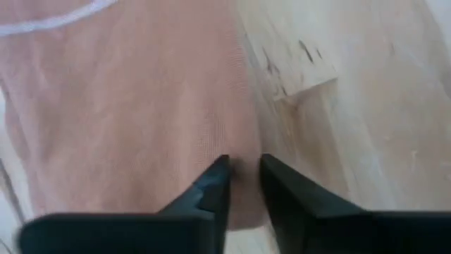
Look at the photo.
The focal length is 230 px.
Input: The cloth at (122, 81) is on the left or the right of the end effector?
Output: left
Input: Given the gripper's current pointing direction, how far ahead of the fingertips is the cloth in centimeters? Leave out the unit.
Output: 5.9
